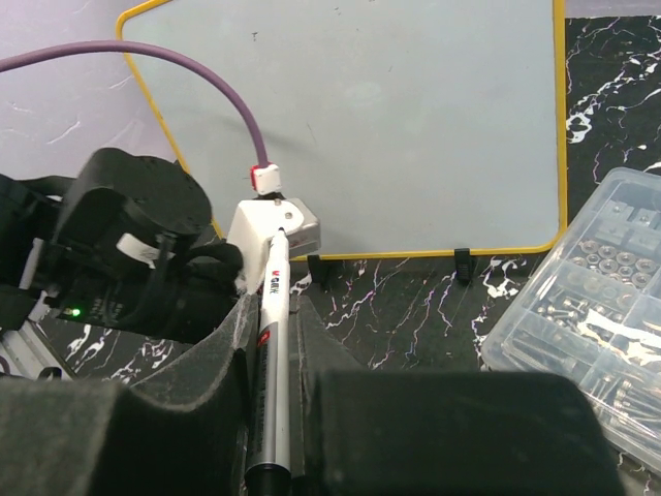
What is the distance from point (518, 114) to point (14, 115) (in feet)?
2.108

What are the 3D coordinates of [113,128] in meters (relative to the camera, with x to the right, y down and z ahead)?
(-0.355, -0.195, 0.705)

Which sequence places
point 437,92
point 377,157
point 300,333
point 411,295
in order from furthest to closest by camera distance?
point 411,295 > point 377,157 > point 437,92 > point 300,333

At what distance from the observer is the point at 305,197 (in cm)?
44.0

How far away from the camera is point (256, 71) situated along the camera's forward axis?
37.0cm

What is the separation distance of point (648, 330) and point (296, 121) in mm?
305

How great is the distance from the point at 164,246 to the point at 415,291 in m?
0.271

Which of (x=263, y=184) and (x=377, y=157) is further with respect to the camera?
(x=377, y=157)

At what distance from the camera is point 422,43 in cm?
32.3

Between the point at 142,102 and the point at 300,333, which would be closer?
the point at 300,333

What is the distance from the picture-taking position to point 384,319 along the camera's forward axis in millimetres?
436

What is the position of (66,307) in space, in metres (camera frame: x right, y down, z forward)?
(-0.158, 0.035, 0.255)

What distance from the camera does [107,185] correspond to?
0.700ft

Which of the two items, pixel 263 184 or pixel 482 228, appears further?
pixel 482 228

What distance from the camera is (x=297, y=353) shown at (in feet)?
0.304

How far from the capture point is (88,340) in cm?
58.5

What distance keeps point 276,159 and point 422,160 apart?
13.4cm

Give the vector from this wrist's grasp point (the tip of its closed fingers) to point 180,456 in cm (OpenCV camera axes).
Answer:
(0.4, 0.1, -10.6)

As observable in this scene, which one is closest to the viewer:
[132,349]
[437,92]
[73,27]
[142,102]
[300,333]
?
[300,333]

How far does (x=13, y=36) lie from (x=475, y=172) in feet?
2.030

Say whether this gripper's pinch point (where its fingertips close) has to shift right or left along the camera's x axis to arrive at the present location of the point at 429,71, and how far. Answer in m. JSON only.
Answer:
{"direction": "right", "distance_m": 0.090}

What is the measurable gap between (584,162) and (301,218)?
0.310 metres

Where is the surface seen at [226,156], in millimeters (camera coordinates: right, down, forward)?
(-101, -88, 428)

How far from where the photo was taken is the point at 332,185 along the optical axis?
16.62 inches

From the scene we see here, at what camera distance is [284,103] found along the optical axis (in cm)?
38.1

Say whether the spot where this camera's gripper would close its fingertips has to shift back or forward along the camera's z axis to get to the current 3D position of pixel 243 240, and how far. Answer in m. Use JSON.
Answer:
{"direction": "forward", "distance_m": 0.173}

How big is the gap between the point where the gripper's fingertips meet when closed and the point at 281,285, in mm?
7
